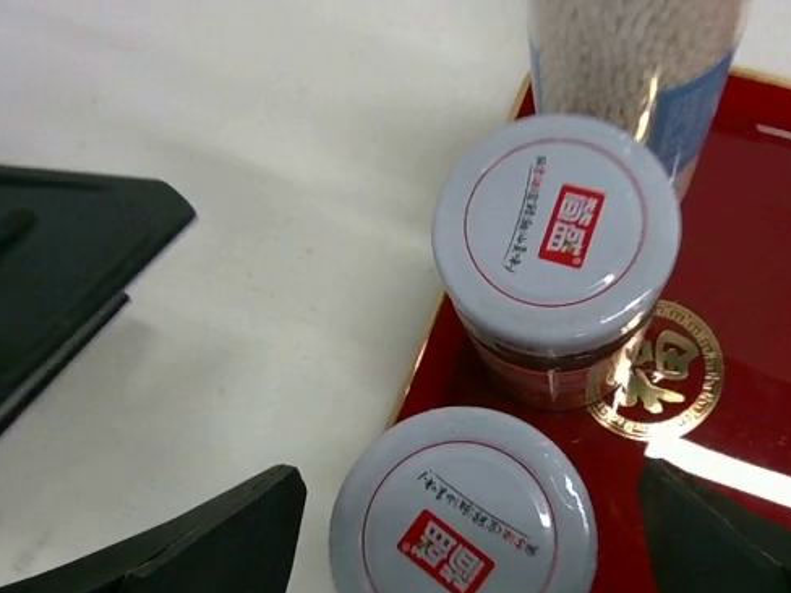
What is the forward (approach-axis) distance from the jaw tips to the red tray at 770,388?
Roughly 2.9 in ahead of the tips.
